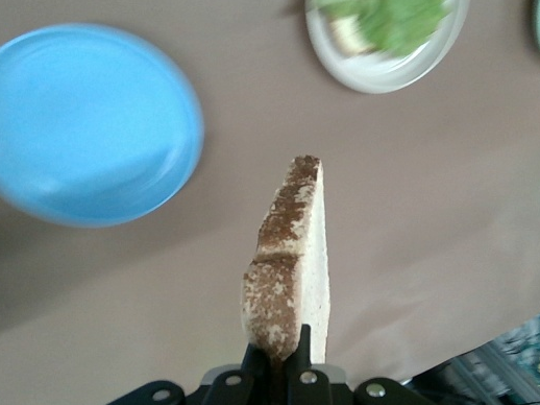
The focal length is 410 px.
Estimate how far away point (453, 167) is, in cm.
62.7
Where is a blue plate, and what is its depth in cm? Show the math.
Location: (88, 117)
Edges: (87, 24), (87, 225)
Size in the image = 225 - 24 = 201 px
True size ~ 20.3 cm
Depth = focal length * true size / size in the image = 410 * 20.3 / 201 = 41.4 cm
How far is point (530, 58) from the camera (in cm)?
58.9
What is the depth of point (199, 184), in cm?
48.3
